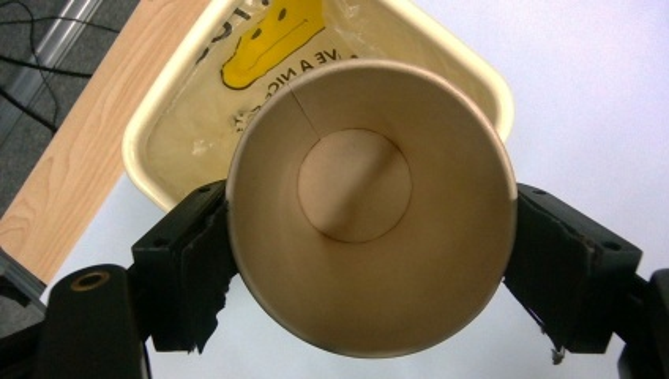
Find the distance between the yellow label seen at (x=269, y=43) and the camera. A rough figure will do. Don't use digits. Answer: Two hundred thirty-three millimetres.
The spot at pixel (x=171, y=67) and the spot at pixel (x=158, y=190): distance? A rough figure will do. Don't use digits. Answer: Sixty-three millimetres.
Check whether the distance from the camera to the paper cup seen at (x=371, y=206) exceeds 360 millimetres. (Y/N) Answer: N.
ok so the spot at pixel (x=171, y=67) and the spot at pixel (x=493, y=357), which one is further away from the camera in this shot Answer: The spot at pixel (x=493, y=357).
How far into the scene is the spot at pixel (x=149, y=240), counting from the camera? A rough figure will do. Don't use digits. Answer: Sixty-eight millimetres.
Find the distance between the spot at pixel (x=158, y=190) and the camera. A rough figure will do. Don't use digits. Answer: One hundred seventy-eight millimetres.
In three-dimensional space, how far apart are the paper cup seen at (x=371, y=206) and the yellow label seen at (x=269, y=43)? A rough figure will do. Don't use digits. Answer: One hundred forty-three millimetres.
